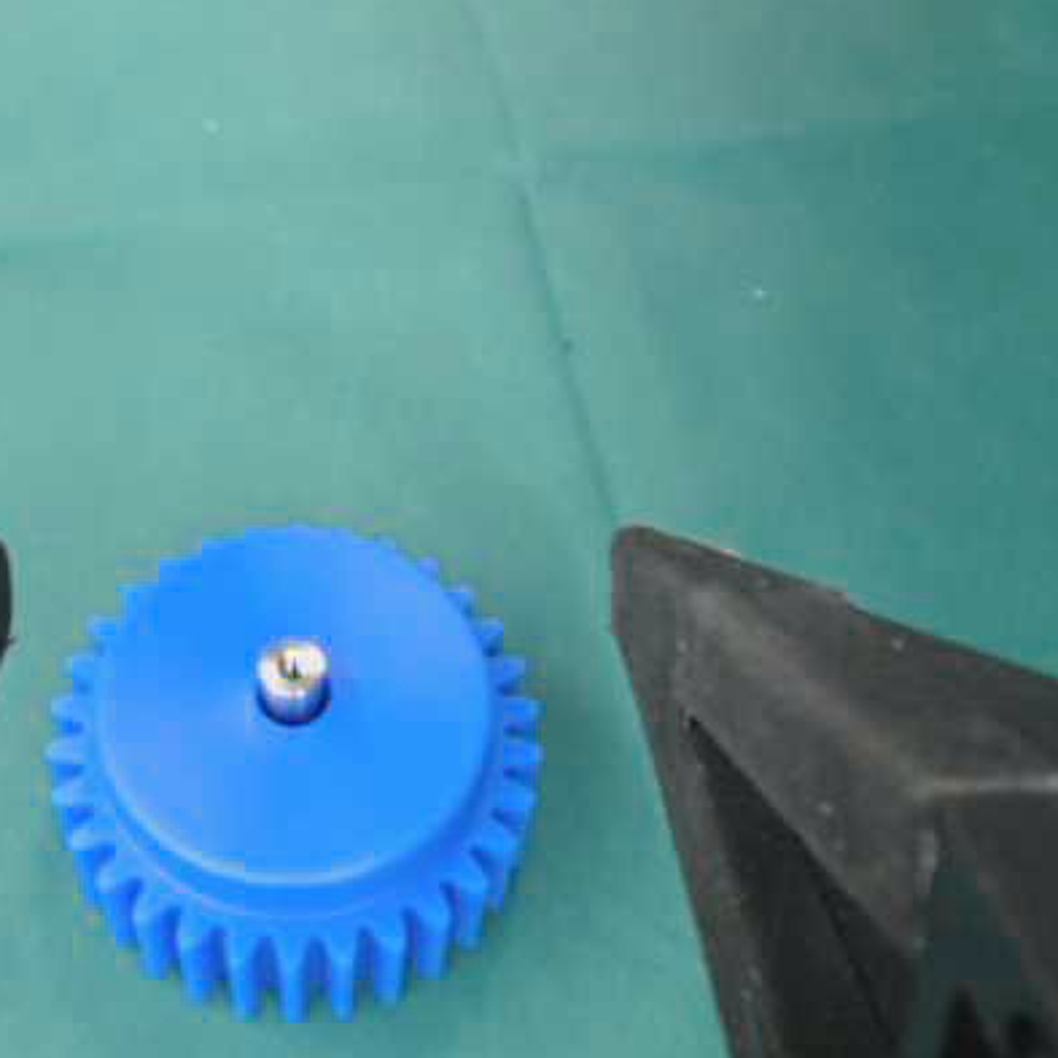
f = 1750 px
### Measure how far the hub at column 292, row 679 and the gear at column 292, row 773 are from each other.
1.6 centimeters

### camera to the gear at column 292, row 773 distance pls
28.4 centimeters

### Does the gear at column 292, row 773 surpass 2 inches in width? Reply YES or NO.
YES

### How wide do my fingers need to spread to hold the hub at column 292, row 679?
1.2 centimeters

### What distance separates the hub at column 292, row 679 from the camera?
29.0 centimeters

